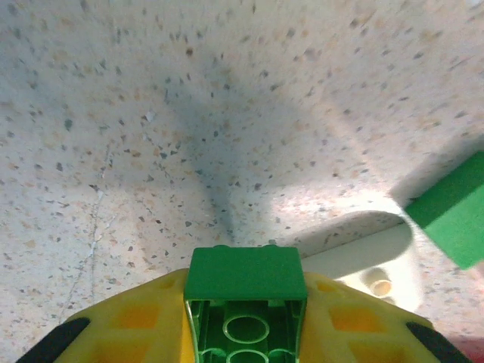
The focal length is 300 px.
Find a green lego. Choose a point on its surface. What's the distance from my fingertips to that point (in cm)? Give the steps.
Where the fingertips would meet: at (245, 289), depth ≈ 9.3 cm
Green lego: at (246, 293), depth ≈ 7.0 cm
Forward = object depth - fingertip depth = 7.0 - 9.3 = -2.3 cm
Right of the fingertips ≈ 0.0 cm
Down from the fingertips ≈ -0.8 cm
Distance = √(forward² + right² + down²) = √((-2.3)² + 0.0² + (-0.8)²) = 2.4 cm
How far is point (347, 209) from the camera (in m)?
0.127
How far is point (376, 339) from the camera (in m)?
0.056
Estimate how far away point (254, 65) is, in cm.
10.4
